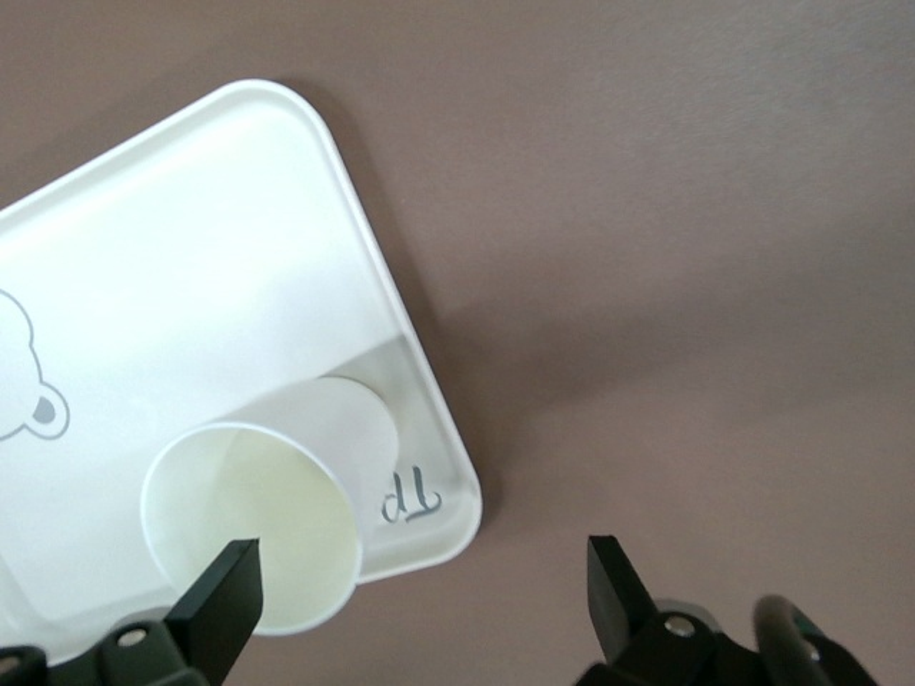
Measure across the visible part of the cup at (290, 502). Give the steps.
Real size ≈ 7.4 cm
Edges: (155, 456), (372, 530)
Size in the image = √((372 - 155)² + (530 - 456)²) = 229 px
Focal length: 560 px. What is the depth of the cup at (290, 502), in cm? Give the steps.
Depth = focal length · real size / size in the image = 560 · 7.4 / 229 = 18.1 cm
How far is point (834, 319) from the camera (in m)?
0.21
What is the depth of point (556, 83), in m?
0.21
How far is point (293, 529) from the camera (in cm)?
21.5
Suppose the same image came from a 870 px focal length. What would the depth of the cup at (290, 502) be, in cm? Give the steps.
Depth = focal length · real size / size in the image = 870 · 7.4 / 229 = 28.1 cm
